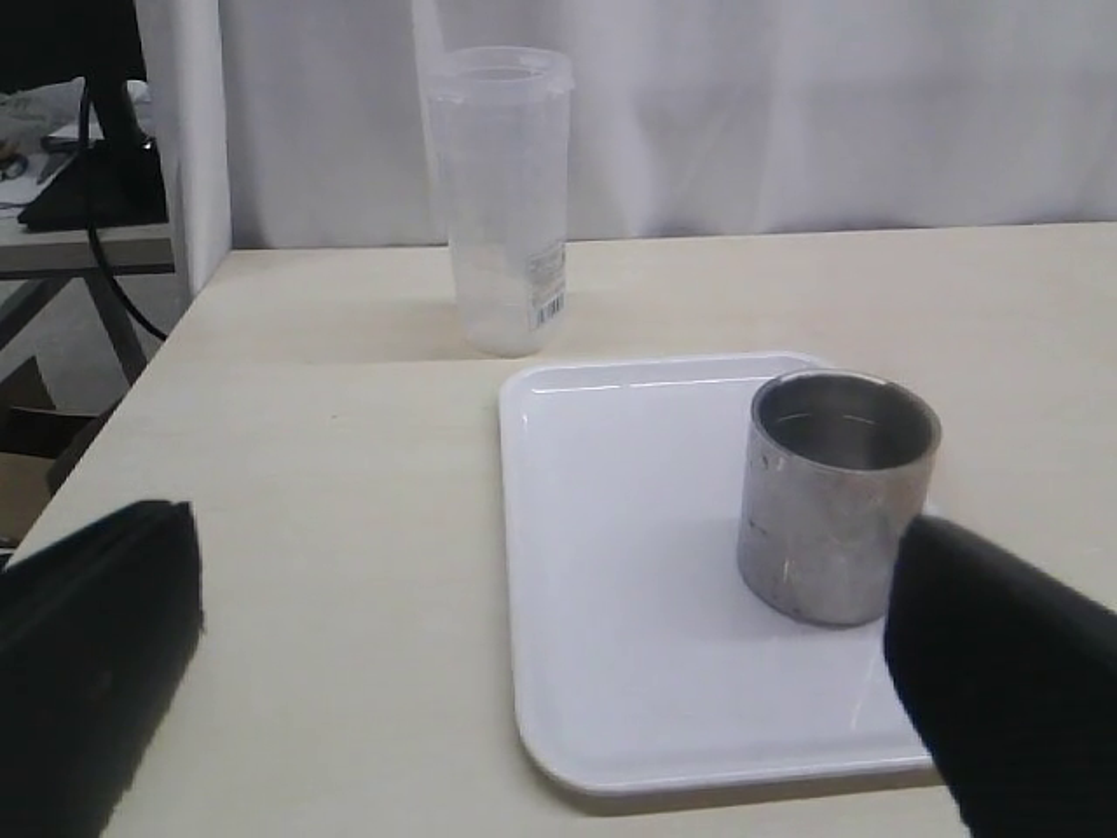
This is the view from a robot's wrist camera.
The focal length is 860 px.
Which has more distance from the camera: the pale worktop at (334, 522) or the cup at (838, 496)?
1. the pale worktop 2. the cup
1
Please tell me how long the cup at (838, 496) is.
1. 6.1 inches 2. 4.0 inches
2
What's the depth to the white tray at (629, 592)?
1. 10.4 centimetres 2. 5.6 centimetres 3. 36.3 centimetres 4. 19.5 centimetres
3
